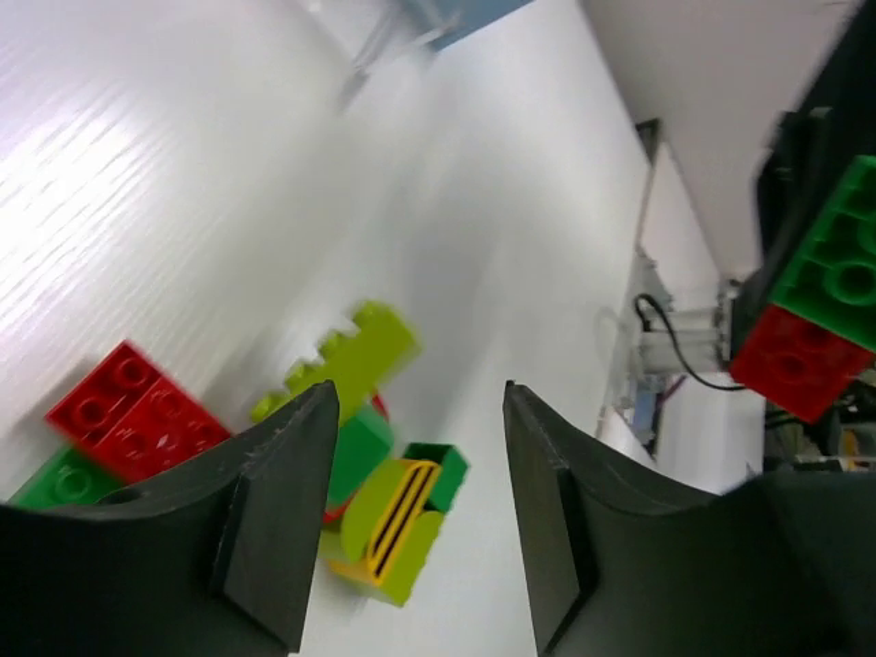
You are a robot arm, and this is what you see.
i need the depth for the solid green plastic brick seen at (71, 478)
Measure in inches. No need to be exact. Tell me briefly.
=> 7 inches or so.
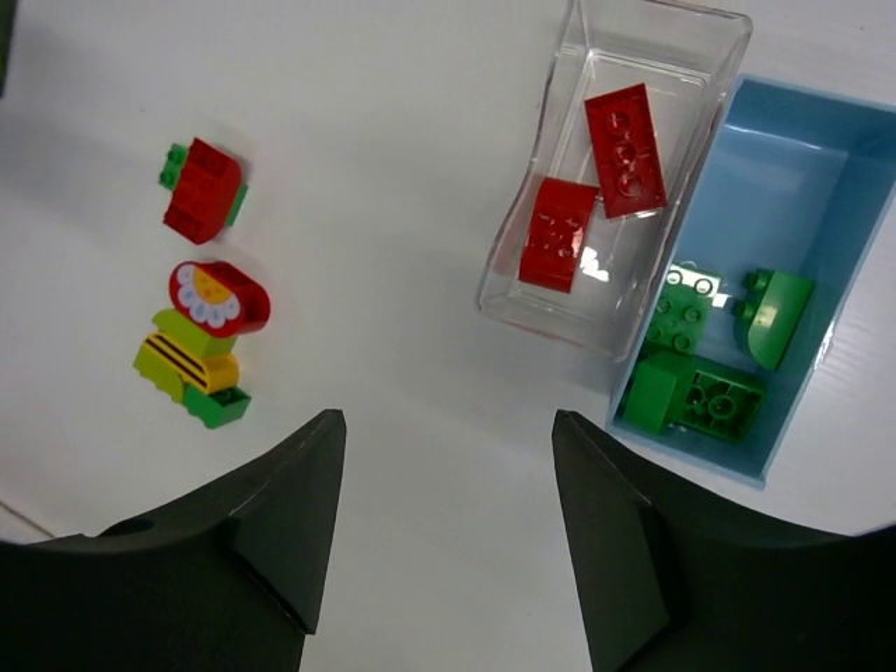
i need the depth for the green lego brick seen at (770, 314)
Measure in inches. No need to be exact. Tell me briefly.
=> 11 inches or so.
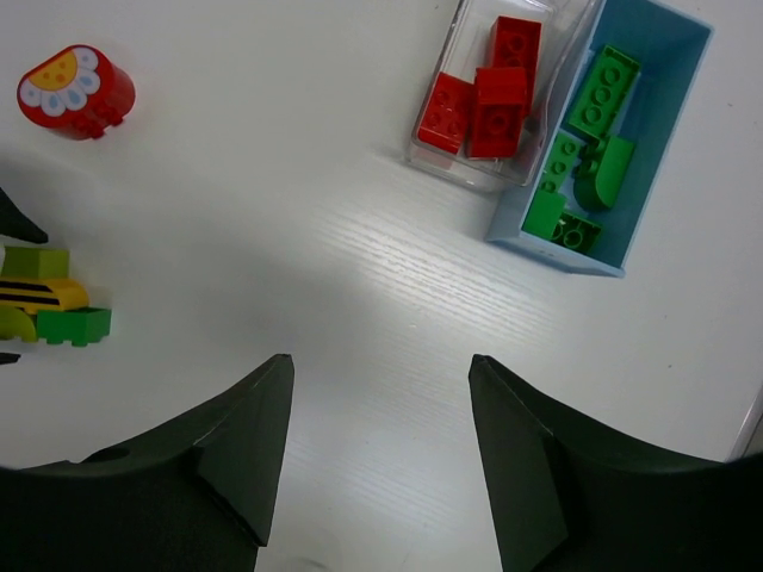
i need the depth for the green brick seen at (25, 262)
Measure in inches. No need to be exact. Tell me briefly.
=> 12 inches or so.
